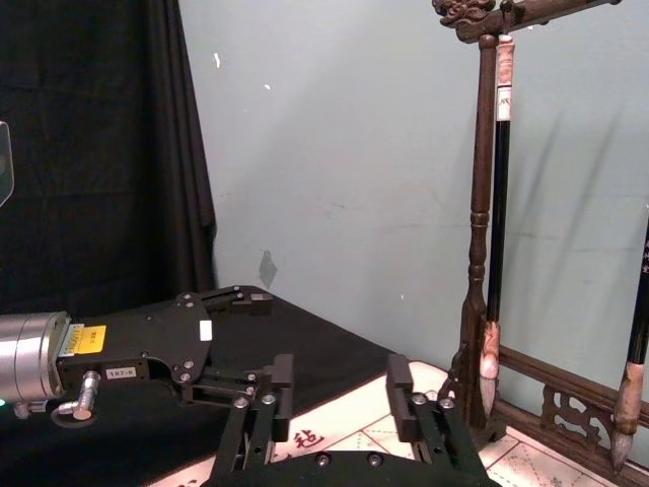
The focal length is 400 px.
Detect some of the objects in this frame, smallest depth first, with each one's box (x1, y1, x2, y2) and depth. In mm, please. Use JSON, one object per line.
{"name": "calligraphy brush", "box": [611, 221, 649, 472], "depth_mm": 219}
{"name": "calligraphy brush", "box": [480, 34, 515, 417], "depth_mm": 283}
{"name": "black curtain", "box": [0, 0, 215, 316], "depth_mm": 820}

